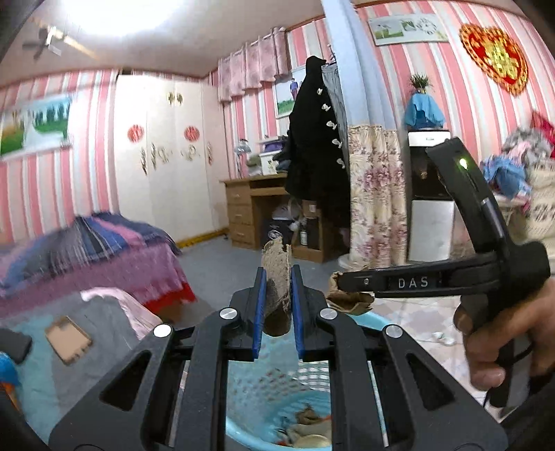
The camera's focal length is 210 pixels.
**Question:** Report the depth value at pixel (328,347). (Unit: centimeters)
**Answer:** It's 6 cm away.

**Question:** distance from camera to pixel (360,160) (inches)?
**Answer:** The camera is 41 in from pixel (360,160).

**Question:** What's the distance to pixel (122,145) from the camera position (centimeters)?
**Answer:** It's 172 cm away.

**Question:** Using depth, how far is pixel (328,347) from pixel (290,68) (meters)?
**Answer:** Around 2.66 m, point to point.

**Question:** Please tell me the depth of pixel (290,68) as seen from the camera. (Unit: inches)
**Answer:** Its depth is about 79 in.

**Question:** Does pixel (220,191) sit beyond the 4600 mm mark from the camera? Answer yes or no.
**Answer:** No.

